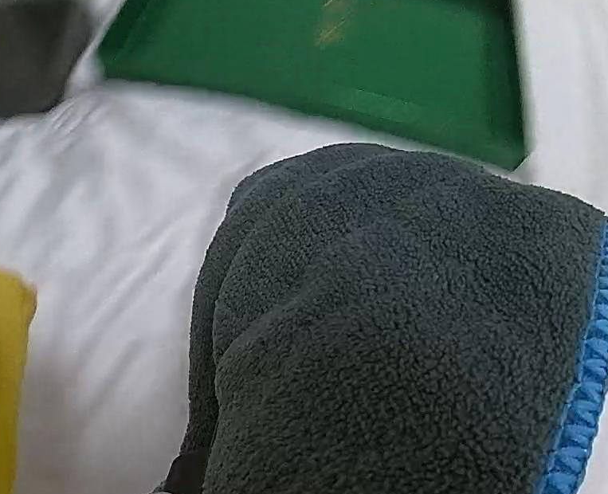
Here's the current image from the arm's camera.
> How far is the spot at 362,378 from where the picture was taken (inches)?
Approx. 2.7 inches
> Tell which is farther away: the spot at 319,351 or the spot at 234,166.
The spot at 234,166
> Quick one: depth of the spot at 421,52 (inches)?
Approx. 10.2 inches
